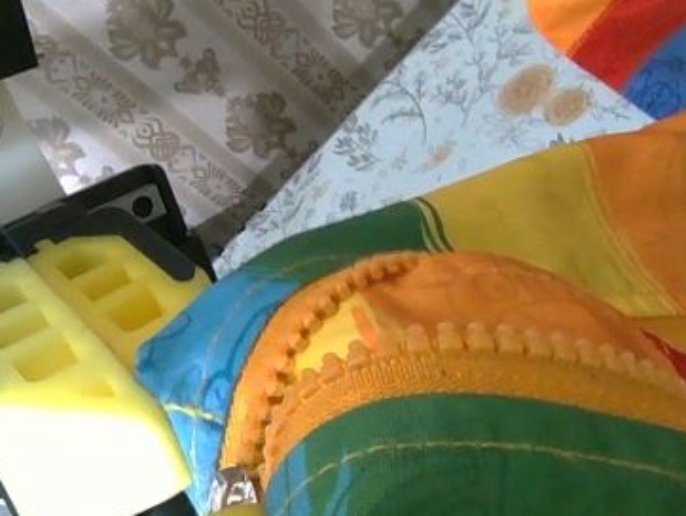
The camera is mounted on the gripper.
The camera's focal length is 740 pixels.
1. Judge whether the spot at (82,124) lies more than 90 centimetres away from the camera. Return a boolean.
False
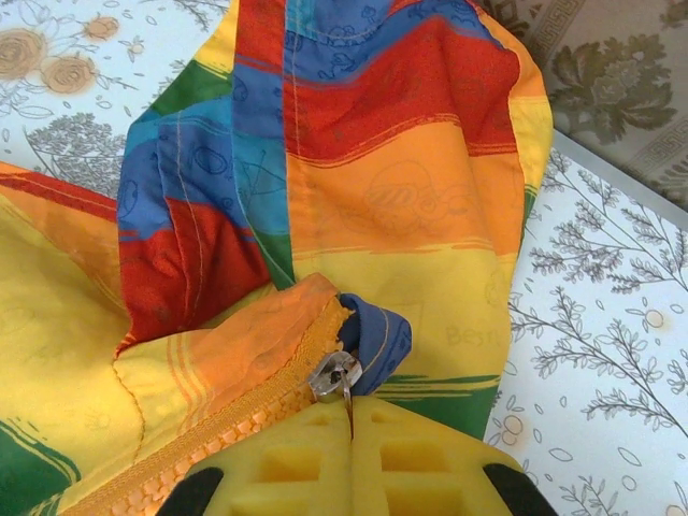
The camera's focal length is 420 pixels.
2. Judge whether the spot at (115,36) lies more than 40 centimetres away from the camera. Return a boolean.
False
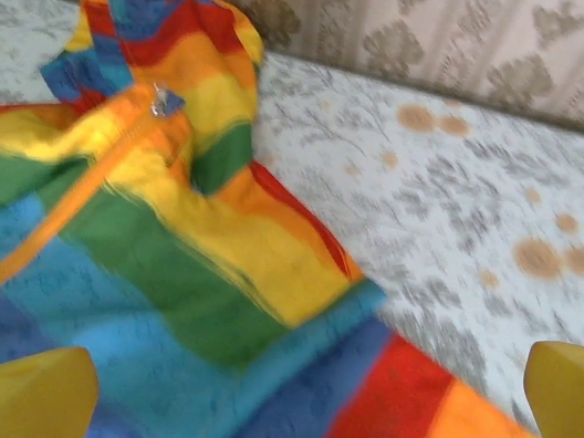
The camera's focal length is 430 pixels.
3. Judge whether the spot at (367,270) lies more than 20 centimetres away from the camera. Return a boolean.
True
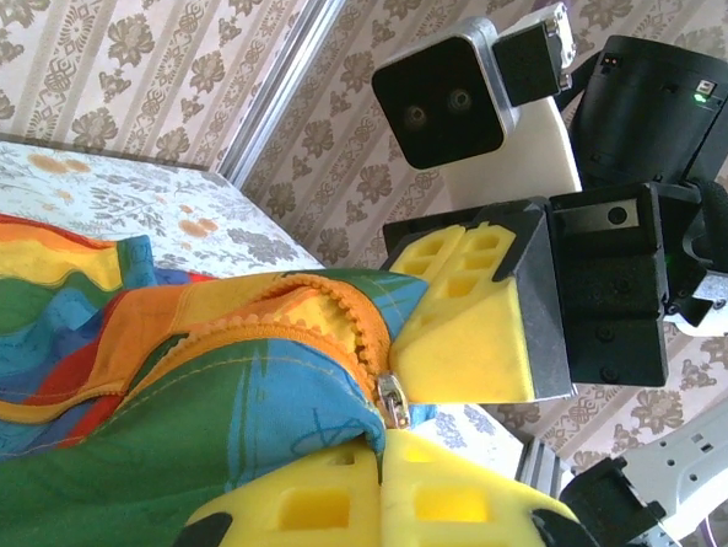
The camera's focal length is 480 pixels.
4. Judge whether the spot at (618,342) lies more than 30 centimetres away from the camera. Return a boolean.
False
